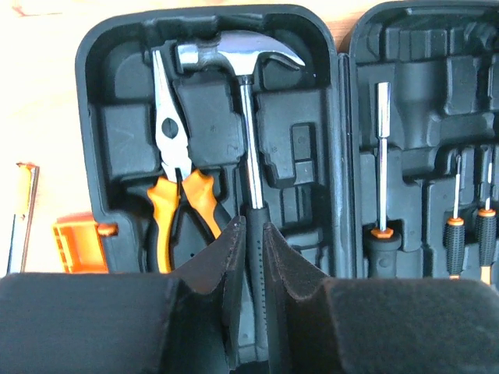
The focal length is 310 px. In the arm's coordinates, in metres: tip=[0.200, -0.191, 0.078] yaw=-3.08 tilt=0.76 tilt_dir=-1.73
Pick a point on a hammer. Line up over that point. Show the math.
Hammer: pixel (235, 51)
Going straight down, the gripper lands at: (238, 209)
Offset right in the picture ≈ -0.005 m
Offset up in the picture ≈ 0.093 m
Picture right, in the arm's axes = (cos(yaw), sin(yaw)) = (cos(-3.08), sin(-3.08)) = (-0.998, -0.062)
Picture up, in the arm's axes = (-sin(yaw), cos(yaw)) = (0.062, -0.998)
Move = offset right × picture right + offset up × picture up = -0.005 × (-0.998, -0.062) + 0.093 × (0.062, -0.998) = (0.011, -0.093) m
New position = tip + move = (0.200, -0.191) + (0.011, -0.093) = (0.211, -0.284) m
Distance to move = √(0.011² + (-0.093)²) = 0.094 m
Already lined up (within 0.02 m)? 0.094 ≥ 0.02, so no
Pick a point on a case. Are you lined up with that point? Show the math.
Case: pixel (435, 50)
Going straight down, the gripper lands at: (238, 209)
Offset right in the picture ≈ 0.137 m
Offset up in the picture ≈ 0.110 m
Picture right, in the arm's axes = (cos(yaw), sin(yaw)) = (cos(-3.08), sin(-3.08)) = (-0.998, -0.062)
Picture up, in the arm's axes = (-sin(yaw), cos(yaw)) = (0.062, -0.998)
Move = offset right × picture right + offset up × picture up = 0.137 × (-0.998, -0.062) + 0.110 × (0.062, -0.998) = (-0.130, -0.118) m
New position = tip + move = (0.200, -0.191) + (-0.130, -0.118) = (0.070, -0.309) m
Distance to move = √((-0.130)² + (-0.118)²) = 0.176 m
Lined up (within 0.02 m)? 0.176 ≥ 0.02, so no
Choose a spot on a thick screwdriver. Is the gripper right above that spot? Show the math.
Thick screwdriver: pixel (486, 218)
Going straight down, the gripper lands at: (238, 209)
Offset right in the picture ≈ 0.188 m
Offset up in the picture ≈ -0.010 m
Picture right, in the arm's axes = (cos(yaw), sin(yaw)) = (cos(-3.08), sin(-3.08)) = (-0.998, -0.062)
Picture up, in the arm's axes = (-sin(yaw), cos(yaw)) = (0.062, -0.998)
Move = offset right × picture right + offset up × picture up = 0.188 × (-0.998, -0.062) + (-0.010) × (0.062, -0.998) = (-0.188, -0.002) m
New position = tip + move = (0.200, -0.191) + (-0.188, -0.002) = (0.012, -0.193) m
Distance to move = √((-0.188)² + (-0.002)²) = 0.188 m
Lined up (within 0.02 m)? 0.188 ≥ 0.02, so no
